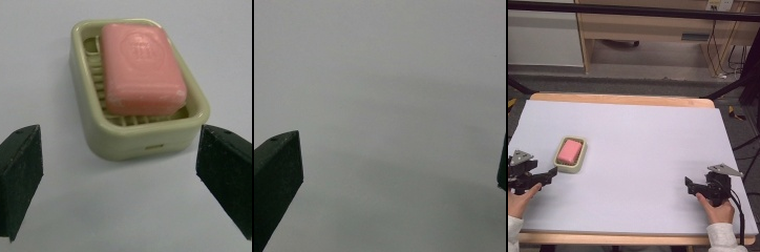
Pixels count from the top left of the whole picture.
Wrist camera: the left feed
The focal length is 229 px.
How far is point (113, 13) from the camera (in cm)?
26.7
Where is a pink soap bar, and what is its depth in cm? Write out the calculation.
Location: (141, 67)
Edges: (104, 69), (180, 69)
Span in pixels = 180 - 104 = 76 px
True span ≈ 5.4 cm
Distance = focal length * true span / span in pixels = 229 * 5.4 / 76 = 16.3 cm
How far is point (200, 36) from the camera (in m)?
0.26
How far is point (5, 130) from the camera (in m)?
0.17
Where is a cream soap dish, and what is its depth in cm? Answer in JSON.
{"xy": [136, 141], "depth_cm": 14.6}
